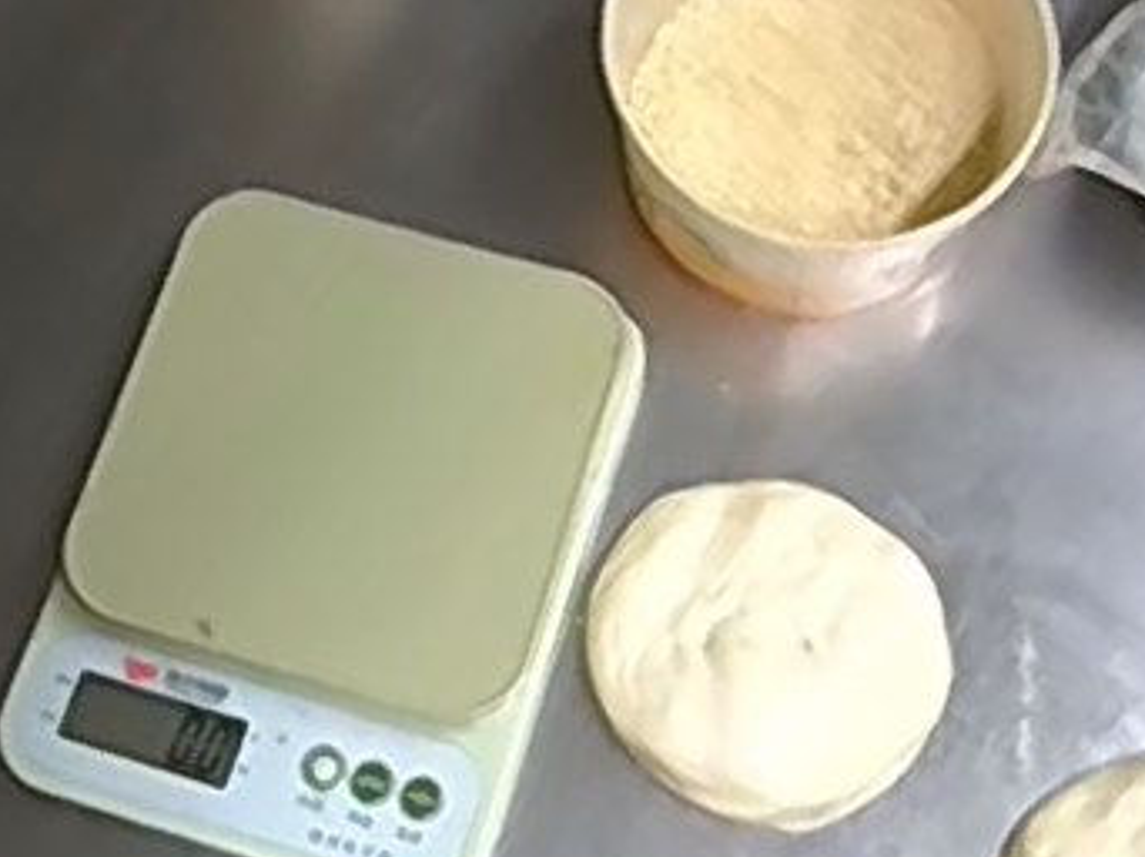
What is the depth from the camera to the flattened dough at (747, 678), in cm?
57.5
